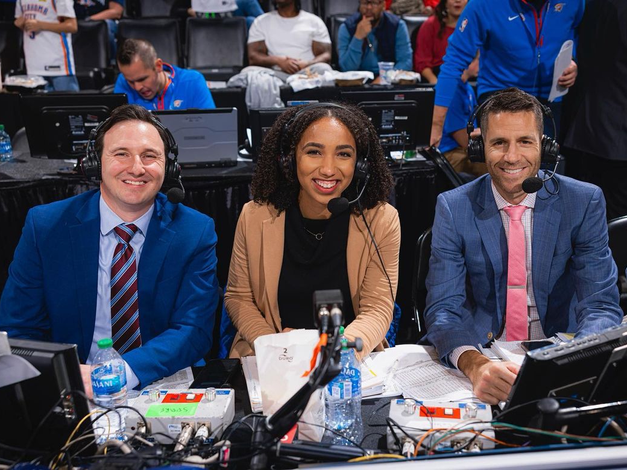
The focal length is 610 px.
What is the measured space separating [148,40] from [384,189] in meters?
4.67

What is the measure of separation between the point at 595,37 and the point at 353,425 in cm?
310

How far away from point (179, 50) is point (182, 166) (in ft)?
10.6

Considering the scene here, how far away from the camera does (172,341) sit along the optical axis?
1827 mm

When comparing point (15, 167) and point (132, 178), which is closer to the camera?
point (132, 178)

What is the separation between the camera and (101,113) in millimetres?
3228

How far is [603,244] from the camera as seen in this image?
6.71 ft

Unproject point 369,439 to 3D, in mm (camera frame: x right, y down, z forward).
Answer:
(129, 473, 1402)

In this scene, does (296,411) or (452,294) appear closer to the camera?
(296,411)

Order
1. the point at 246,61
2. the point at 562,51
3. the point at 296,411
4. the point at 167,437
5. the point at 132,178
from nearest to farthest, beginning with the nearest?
the point at 296,411 < the point at 167,437 < the point at 132,178 < the point at 562,51 < the point at 246,61

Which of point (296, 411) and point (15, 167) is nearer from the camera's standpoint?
point (296, 411)

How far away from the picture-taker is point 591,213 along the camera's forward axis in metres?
2.05

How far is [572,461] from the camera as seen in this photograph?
3.05 ft

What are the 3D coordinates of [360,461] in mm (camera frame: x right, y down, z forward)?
(86, 414, 1108)

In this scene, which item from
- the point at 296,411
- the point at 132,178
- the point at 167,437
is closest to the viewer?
the point at 296,411

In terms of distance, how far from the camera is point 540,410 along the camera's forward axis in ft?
3.71

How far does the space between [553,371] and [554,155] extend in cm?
114

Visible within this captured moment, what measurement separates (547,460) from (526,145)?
138cm

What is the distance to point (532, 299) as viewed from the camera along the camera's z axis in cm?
208

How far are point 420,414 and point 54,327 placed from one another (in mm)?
1234

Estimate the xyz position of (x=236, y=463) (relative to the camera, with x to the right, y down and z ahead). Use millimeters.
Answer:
(-160, 474, 1262)

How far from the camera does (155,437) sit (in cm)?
135

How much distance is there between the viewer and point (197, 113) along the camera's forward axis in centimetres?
321
